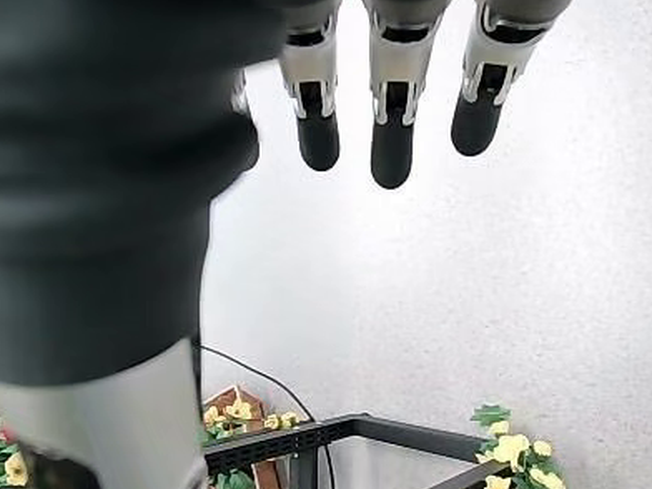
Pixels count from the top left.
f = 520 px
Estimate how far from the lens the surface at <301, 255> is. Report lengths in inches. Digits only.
42.2
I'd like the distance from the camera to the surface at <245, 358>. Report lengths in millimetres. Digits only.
1169
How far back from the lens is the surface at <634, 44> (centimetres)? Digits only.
68.5
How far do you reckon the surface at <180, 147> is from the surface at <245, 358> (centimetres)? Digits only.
115.1
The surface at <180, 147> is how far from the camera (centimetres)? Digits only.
6.3
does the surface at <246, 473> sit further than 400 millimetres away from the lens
Yes.
